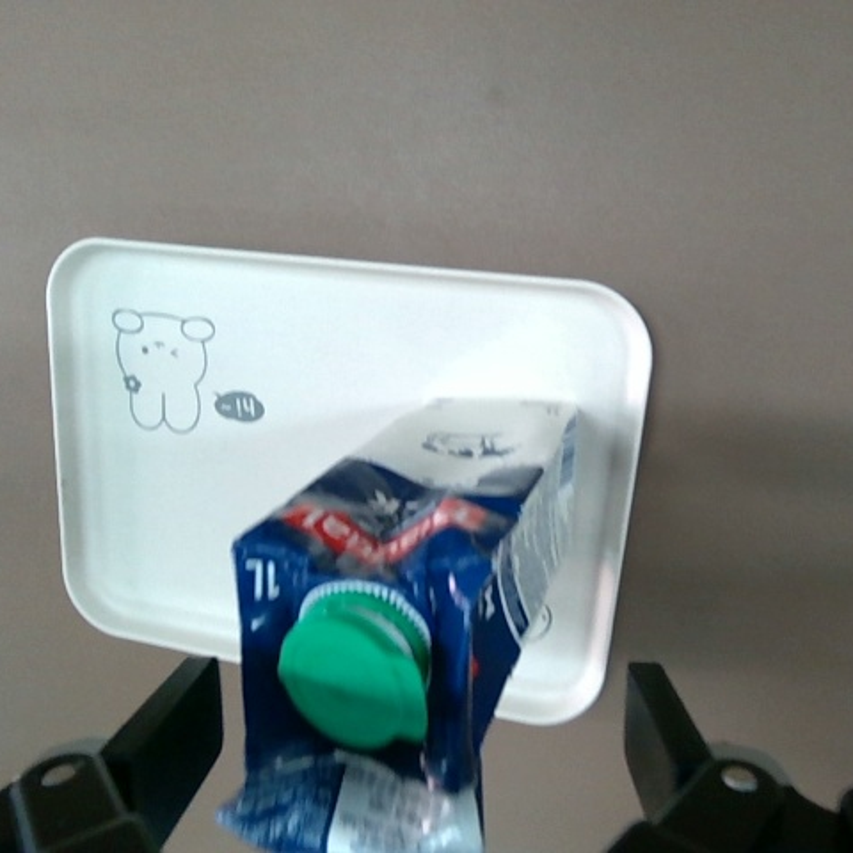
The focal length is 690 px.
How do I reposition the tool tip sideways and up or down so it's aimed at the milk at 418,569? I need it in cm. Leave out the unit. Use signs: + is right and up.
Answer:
(-0.2, 3.0)
